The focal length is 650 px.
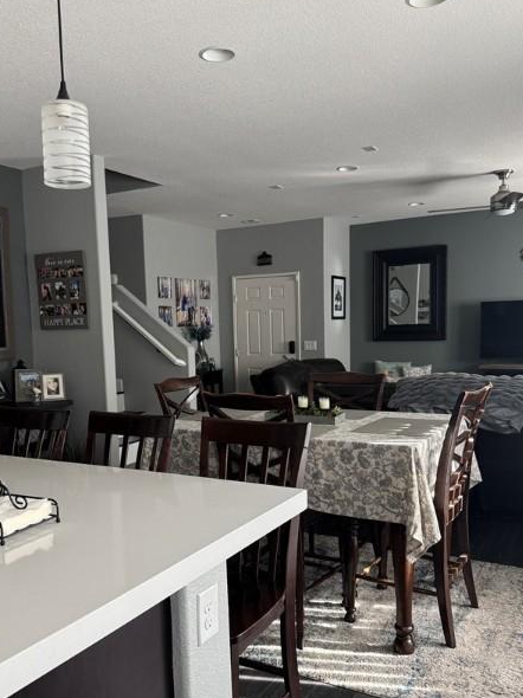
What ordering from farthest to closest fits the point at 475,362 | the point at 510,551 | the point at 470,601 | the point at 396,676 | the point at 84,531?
the point at 475,362, the point at 510,551, the point at 470,601, the point at 396,676, the point at 84,531

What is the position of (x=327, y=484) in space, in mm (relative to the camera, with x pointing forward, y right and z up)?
(2969, 302, -625)

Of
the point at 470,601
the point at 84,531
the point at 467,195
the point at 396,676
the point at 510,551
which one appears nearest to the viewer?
the point at 84,531

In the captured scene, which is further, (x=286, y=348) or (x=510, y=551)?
(x=286, y=348)

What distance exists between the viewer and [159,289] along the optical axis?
786 cm

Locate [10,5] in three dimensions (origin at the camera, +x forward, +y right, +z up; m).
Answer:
(2.54, -0.97, 1.33)

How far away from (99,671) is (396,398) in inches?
140

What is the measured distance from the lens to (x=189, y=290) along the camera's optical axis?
8.57m

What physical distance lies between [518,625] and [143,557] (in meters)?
2.39

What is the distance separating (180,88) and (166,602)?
9.34 ft

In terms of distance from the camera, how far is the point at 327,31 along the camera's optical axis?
2910 mm

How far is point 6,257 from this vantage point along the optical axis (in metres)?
4.95

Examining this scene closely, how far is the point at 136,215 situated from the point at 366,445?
5469mm

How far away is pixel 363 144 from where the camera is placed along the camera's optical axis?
191 inches

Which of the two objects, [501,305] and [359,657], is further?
[501,305]

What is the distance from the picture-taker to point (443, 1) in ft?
8.82

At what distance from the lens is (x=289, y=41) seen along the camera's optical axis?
9.81 feet

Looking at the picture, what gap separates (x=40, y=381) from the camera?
493 centimetres

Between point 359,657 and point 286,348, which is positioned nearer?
point 359,657

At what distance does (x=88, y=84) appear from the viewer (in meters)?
3.37

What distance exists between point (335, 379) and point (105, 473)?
2077mm

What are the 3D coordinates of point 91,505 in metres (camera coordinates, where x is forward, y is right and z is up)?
(1.72, -0.46, -0.42)

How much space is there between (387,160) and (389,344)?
4.15m
